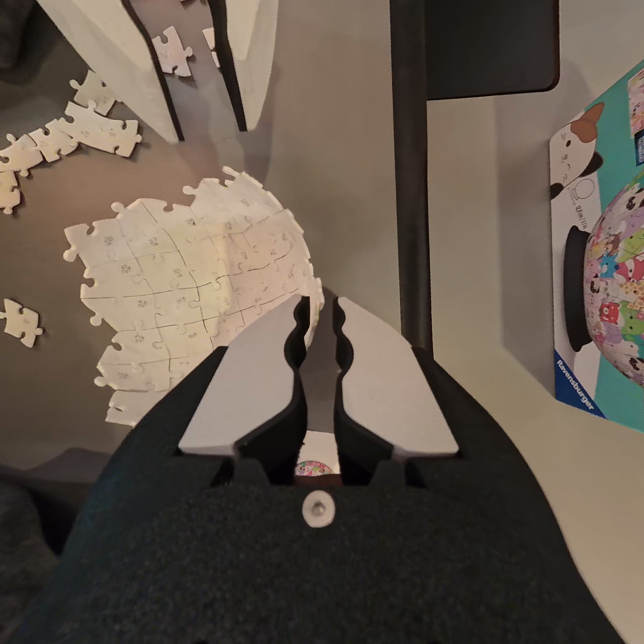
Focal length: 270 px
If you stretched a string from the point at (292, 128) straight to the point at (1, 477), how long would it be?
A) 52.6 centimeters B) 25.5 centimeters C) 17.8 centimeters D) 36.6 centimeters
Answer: D) 36.6 centimeters
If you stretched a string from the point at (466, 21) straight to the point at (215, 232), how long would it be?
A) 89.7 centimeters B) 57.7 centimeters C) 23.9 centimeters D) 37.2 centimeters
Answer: C) 23.9 centimeters
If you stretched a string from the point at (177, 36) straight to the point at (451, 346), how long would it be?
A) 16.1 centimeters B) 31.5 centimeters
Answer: B) 31.5 centimeters
